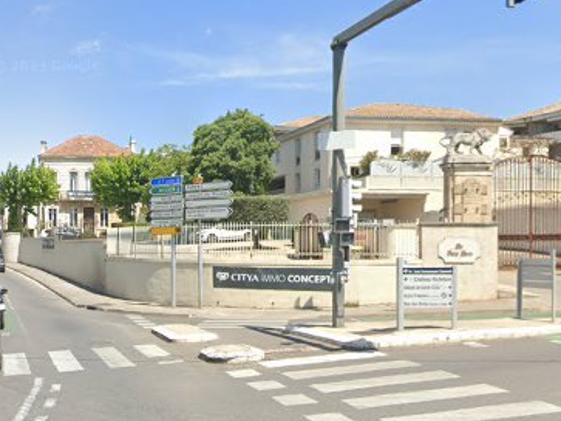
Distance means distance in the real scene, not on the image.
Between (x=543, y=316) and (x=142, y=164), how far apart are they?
1777 inches

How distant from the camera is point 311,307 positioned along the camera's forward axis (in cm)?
2332

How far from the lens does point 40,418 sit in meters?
8.71

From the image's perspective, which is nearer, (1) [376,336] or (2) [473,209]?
(1) [376,336]

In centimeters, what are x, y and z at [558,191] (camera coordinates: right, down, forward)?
(1022, -65, 3137)

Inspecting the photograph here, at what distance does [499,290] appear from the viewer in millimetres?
26629

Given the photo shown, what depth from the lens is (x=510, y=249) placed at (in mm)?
30371

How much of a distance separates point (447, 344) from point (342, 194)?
12.4ft

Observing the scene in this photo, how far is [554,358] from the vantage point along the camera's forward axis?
1389cm

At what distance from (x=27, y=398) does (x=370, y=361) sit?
6.25 metres

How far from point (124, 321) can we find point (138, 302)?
231 inches

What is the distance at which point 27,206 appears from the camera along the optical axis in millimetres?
71748

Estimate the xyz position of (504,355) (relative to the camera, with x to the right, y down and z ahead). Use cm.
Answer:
(383, 265, 1419)

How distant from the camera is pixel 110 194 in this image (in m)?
62.8

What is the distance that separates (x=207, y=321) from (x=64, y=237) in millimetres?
29166

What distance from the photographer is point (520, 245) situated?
30.8 m

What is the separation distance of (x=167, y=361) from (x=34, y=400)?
13.0 feet

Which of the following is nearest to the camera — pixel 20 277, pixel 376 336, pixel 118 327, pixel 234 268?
pixel 376 336

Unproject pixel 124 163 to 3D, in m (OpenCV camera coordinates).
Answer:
(-13.90, -4.23, 61.59)

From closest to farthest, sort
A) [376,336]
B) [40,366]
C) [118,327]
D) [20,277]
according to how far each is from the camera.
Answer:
[40,366] < [376,336] < [118,327] < [20,277]

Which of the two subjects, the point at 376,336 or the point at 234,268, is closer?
the point at 376,336

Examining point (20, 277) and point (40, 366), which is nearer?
point (40, 366)

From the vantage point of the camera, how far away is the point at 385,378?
1170 cm
